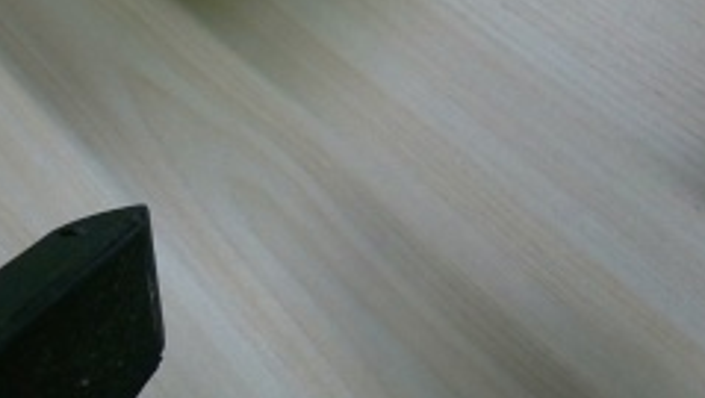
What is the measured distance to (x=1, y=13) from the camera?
21.7 centimetres

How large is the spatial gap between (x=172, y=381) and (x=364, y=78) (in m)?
0.09

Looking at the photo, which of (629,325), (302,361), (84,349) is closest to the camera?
(84,349)

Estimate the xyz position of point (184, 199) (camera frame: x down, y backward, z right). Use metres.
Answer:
(0.000, -0.179, -0.045)

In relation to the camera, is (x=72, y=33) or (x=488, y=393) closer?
(x=488, y=393)

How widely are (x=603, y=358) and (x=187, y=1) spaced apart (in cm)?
15.2

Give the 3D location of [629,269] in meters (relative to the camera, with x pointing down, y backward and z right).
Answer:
(0.016, -0.140, 0.063)

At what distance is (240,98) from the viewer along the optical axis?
0.18 meters

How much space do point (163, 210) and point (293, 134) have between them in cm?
4.2

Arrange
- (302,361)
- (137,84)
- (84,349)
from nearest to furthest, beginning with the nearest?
(84,349)
(302,361)
(137,84)

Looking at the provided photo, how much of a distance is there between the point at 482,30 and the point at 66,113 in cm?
12.5

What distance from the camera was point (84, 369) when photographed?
76 millimetres

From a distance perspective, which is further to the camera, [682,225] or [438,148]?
[438,148]

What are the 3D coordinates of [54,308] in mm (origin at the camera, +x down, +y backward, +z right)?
(11, -69, -31)

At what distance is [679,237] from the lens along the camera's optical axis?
0.455 feet

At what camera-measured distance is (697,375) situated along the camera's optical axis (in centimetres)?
13.2

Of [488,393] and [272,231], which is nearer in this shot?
[488,393]

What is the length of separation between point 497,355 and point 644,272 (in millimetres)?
38

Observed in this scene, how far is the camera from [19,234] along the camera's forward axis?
192 mm

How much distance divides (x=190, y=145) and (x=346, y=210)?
0.164 feet

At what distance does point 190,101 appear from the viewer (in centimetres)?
18.6

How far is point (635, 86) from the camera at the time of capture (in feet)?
0.49

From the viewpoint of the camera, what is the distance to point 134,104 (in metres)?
0.19
